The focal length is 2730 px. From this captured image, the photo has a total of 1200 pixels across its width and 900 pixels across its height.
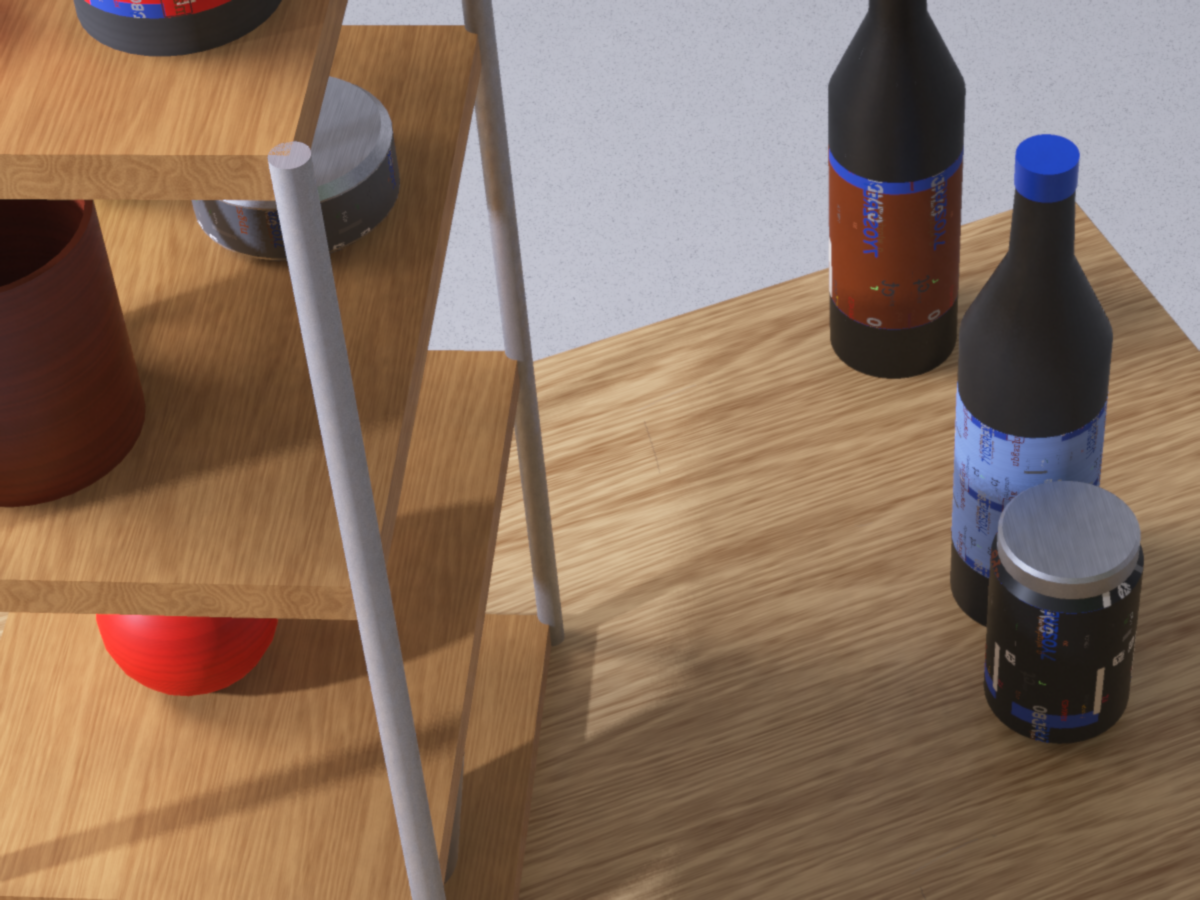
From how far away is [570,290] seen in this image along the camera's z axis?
2.723 meters

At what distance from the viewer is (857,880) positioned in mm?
1363

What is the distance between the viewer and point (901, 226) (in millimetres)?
1529

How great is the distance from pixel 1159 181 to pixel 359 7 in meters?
0.922

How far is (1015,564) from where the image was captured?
1.336 metres

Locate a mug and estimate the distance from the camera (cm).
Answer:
(61, 354), 96.8 cm

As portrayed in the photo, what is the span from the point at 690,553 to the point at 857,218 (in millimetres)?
211

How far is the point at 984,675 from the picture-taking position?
4.690 ft

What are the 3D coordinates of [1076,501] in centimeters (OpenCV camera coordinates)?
(23.7, 2.6, 136.0)

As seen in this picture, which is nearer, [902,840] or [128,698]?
[128,698]

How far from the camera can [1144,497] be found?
1.533m

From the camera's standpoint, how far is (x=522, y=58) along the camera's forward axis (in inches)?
117.95

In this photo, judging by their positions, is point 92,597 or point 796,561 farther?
point 796,561

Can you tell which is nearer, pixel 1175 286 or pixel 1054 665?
pixel 1054 665

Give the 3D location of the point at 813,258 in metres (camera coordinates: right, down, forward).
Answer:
(0.214, -0.192, 2.732)

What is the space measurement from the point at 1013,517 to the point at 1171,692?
0.155 m

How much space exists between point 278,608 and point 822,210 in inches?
73.22

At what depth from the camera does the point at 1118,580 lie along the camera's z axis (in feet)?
4.374

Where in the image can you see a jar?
(1062, 611)
